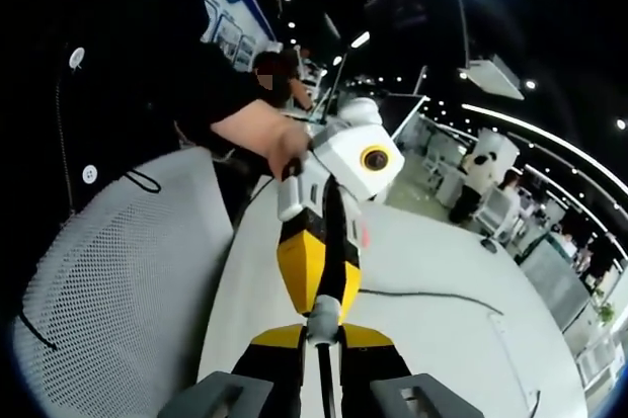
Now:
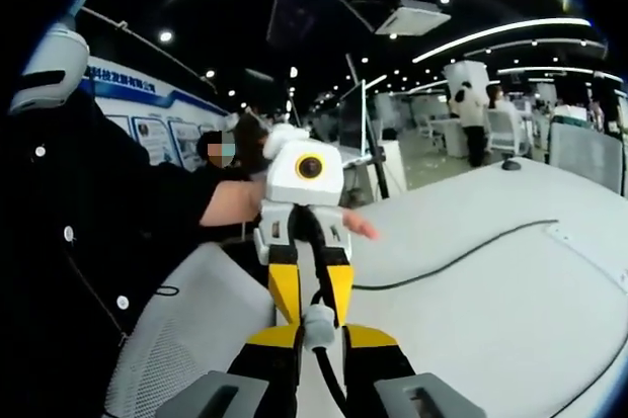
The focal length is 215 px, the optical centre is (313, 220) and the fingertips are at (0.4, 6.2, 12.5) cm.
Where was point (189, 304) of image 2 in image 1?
[154, 202]
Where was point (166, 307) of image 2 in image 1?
[129, 195]
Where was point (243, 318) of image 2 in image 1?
[196, 242]
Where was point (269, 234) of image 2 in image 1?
[308, 194]
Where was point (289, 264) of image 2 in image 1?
[319, 241]
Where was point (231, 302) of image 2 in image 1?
[192, 219]
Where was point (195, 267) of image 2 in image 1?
[180, 167]
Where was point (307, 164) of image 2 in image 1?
[376, 155]
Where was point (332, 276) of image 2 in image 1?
[347, 274]
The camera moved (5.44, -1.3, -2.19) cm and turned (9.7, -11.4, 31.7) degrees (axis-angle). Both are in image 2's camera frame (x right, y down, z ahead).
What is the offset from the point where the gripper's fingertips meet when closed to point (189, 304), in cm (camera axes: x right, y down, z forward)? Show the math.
Same point in image 1: (154, 202)
Lens distortion: significant, but it mostly cancels in the depth
With the camera's turn undone = (154, 202) rotated by (-9.7, 11.4, -31.7) degrees = (229, 305)
Parallax in x = 229 − 189 = 40 px
Pixels from centre = 229 − 313 = -84 px
Depth = (focal length × move right − pixels from centre × move ahead) / parallax = (215 × 5.44 − (-84) × (-2.19)) / 40 = (1169.6 − 183.96) / 40 = 985.64 / 40 = 24.6 cm
Right of the camera ≈ -17.2 cm
Down from the camera ≈ 11.6 cm
From the fingertips = (right, down, depth) − fingertips = (-17.2, 11.6, 24.6) − (0.4, 6.2, 12.5) = (-17.6, 5.4, 12.1) cm
Would the fingertips close on that exact spot? no
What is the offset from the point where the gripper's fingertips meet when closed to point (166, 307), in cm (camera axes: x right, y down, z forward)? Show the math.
Same point in image 1: (129, 195)
Lens distortion: significant, but it mostly cancels in the depth
With the camera's turn undone = (129, 195) rotated by (-9.7, 11.4, -31.7) degrees = (209, 310)
Parallax in x = 209 − 166 = 43 px
Pixels from centre = 209 − 313 = -104 px
Depth = (focal length × move right − pixels from centre × move ahead) / parallax = (215 × 5.44 − (-104) × (-2.19)) / 43 = (1169.6 − 227.76) / 43 = 941.84 / 43 = 21.9 cm
Right of the camera ≈ -19.6 cm
Down from the camera ≈ 11.5 cm
From the fingertips = (right, down, depth) − fingertips = (-19.6, 11.5, 21.9) − (0.4, 6.2, 12.5) = (-20.0, 5.3, 9.4) cm
Would the fingertips close on that exact spot? no
